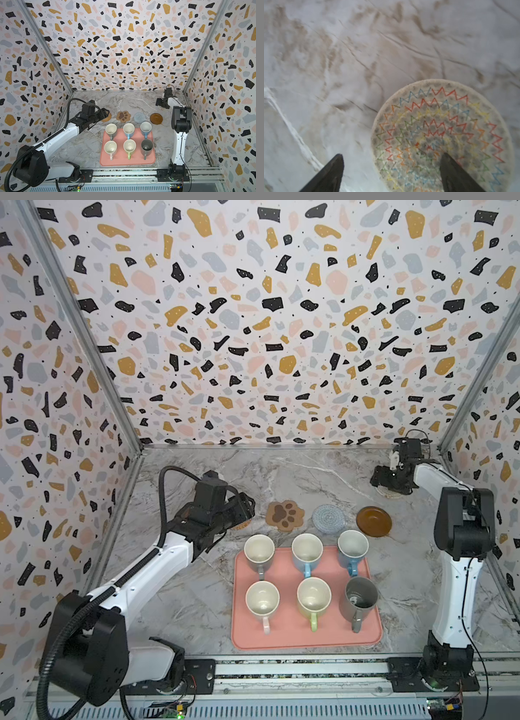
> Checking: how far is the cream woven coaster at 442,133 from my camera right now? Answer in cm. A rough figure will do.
Around 10 centimetres
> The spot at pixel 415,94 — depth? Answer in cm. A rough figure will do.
Around 10 centimetres
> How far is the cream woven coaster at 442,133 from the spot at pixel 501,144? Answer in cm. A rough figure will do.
Around 4 centimetres
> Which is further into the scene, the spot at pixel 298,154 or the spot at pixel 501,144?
The spot at pixel 298,154
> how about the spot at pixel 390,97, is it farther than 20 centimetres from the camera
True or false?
False
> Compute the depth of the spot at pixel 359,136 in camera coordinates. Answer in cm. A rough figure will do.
Around 12 centimetres
